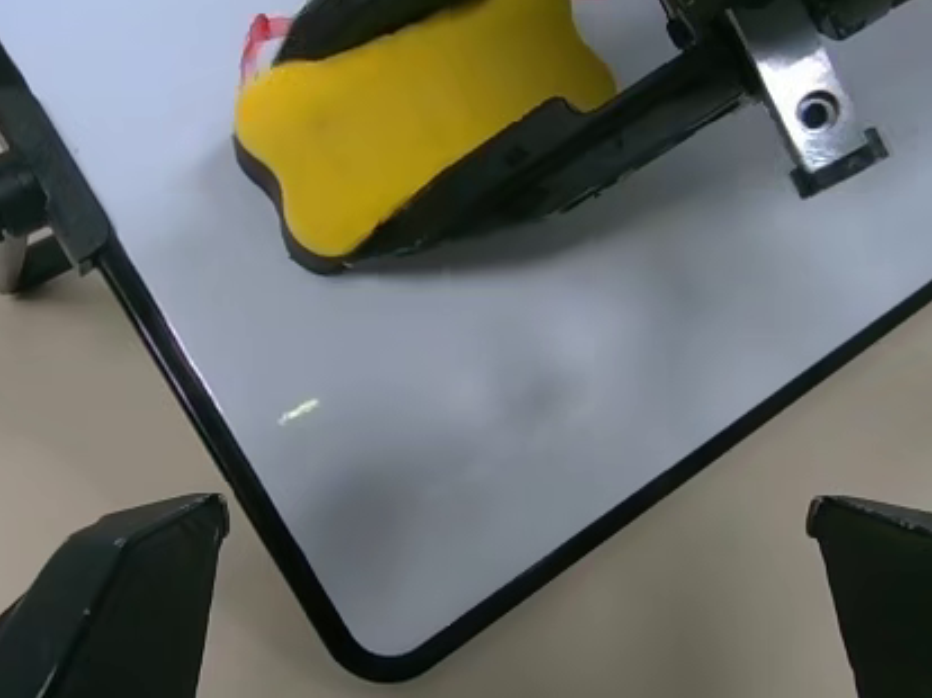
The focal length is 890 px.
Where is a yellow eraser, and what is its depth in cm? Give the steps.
Pixel: (352, 129)
Edges: (274, 182), (571, 17)
Size in the image = sqrt((571 - 274)**2 + (182 - 17)**2) = 340 px
Real size ~ 6.5 cm
Distance from the camera = focal length * real size / size in the image = 890 * 6.5 / 340 = 17.0 cm
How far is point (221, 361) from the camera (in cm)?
16.2
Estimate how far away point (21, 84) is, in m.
0.15
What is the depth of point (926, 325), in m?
0.22
